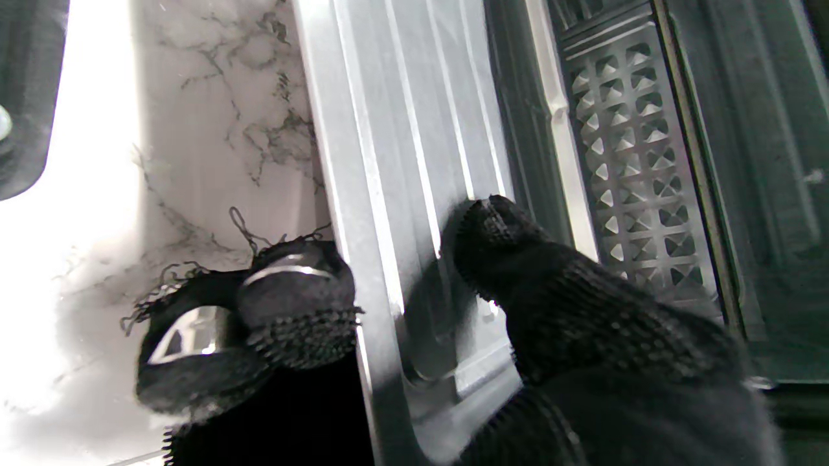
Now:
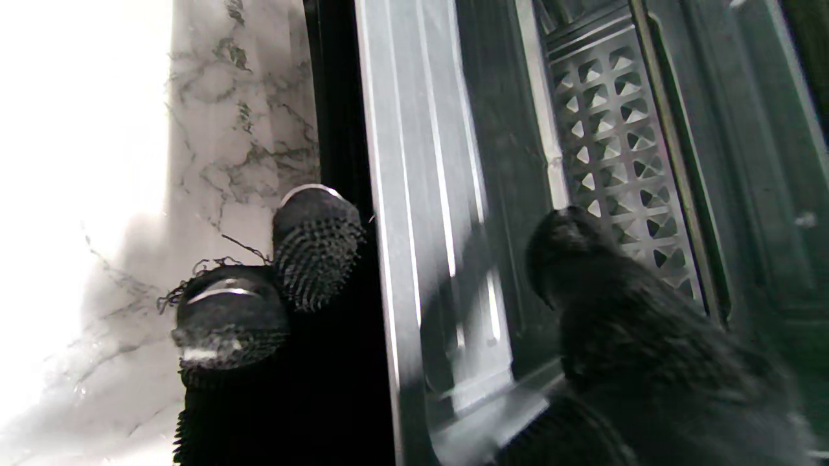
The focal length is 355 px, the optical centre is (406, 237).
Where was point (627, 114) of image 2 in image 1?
[642, 107]
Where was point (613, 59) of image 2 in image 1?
[629, 55]
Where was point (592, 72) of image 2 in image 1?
[608, 67]
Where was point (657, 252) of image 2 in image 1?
[667, 240]
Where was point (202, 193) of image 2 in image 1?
[245, 149]
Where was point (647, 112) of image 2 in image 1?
[661, 106]
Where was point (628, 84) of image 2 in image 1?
[644, 78]
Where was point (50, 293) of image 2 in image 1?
[113, 220]
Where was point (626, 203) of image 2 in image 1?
[639, 192]
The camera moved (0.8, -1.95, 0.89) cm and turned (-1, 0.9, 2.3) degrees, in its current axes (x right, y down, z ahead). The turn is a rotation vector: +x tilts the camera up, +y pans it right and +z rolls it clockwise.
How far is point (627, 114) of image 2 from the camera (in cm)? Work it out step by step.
Match in image 1: (642, 107)
Lens distortion: small
Corrected for the turn = (642, 107) rotated by (1, -0.9, -2.3) degrees = (630, 92)
Shift in y = 92 − 114 = -22 px
Pixels from centre = 92 − 237 = -145 px
Depth = (focal length × move down − pixels from centre × move ahead) / shift = (355 × (-1.95) − (-145) × 0.89) / (-22) = (-692.25 − (-129.05)) / (-22) = -563.2 / (-22) = 25.6 cm
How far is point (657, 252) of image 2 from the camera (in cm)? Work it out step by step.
Match in image 1: (667, 240)
Lens distortion: small
Corrected for the turn = (667, 240) rotated by (1, -0.9, -2.3) degrees = (658, 224)
Shift in y = 224 − 252 = -28 px
Pixels from centre = 224 − 237 = -13 px
Depth = (focal length × move down − pixels from centre × move ahead) / shift = (355 × (-1.95) − (-13) × 0.89) / (-28) = (-692.25 − (-11.57)) / (-28) = -680.68 / (-28) = 24.3 cm
